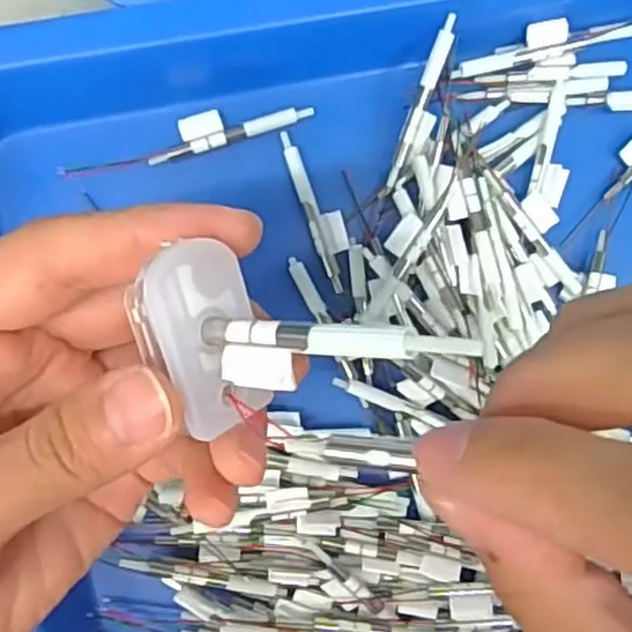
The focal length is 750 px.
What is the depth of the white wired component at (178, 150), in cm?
26.1
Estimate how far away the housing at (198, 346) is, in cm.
14.7
